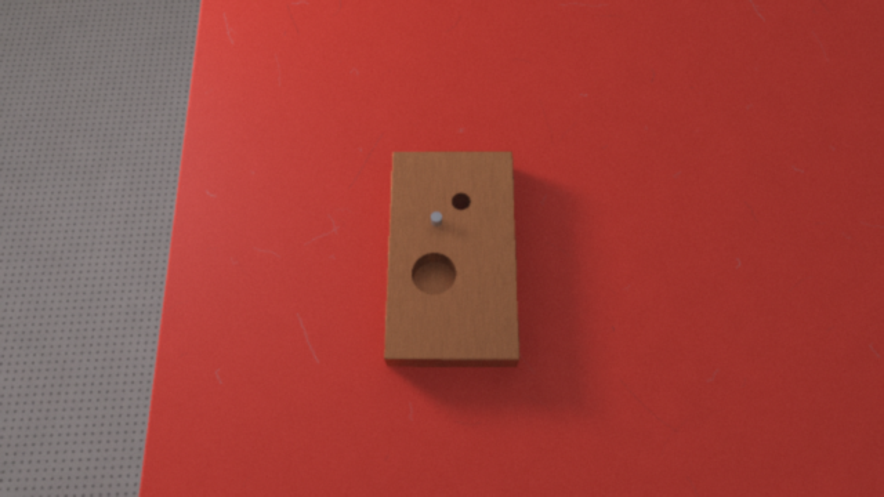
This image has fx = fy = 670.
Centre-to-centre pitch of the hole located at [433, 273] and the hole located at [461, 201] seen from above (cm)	4.7 cm
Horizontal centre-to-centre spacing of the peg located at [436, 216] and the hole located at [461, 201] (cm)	1.9 cm
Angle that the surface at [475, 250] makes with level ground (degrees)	0°
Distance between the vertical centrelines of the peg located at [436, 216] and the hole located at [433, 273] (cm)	3.2 cm
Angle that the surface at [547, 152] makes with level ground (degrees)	0°
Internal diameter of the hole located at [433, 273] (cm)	2.5 cm
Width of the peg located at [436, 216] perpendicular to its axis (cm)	0.6 cm
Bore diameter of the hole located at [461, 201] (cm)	1.1 cm
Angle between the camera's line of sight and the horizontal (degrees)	68°
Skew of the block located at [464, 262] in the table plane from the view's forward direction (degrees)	4°
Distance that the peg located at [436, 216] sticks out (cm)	0.7 cm
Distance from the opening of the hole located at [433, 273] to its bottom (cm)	1.5 cm
